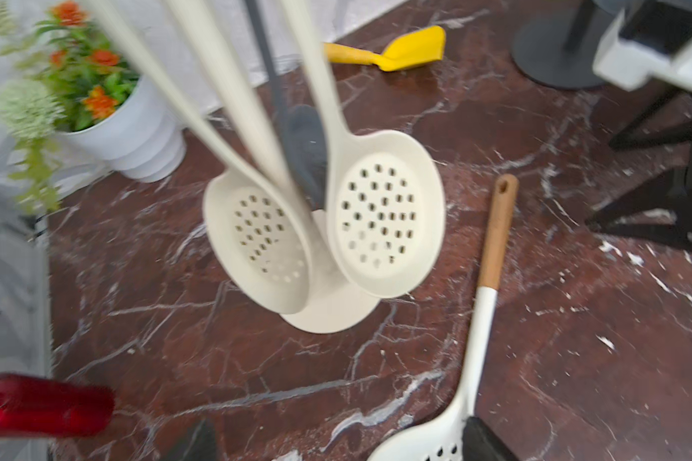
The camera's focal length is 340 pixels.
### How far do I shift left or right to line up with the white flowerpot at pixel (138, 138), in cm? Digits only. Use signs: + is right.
-25.4

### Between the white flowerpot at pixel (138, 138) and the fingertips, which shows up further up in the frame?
the white flowerpot at pixel (138, 138)

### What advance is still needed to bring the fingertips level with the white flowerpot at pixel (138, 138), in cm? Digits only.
37.1

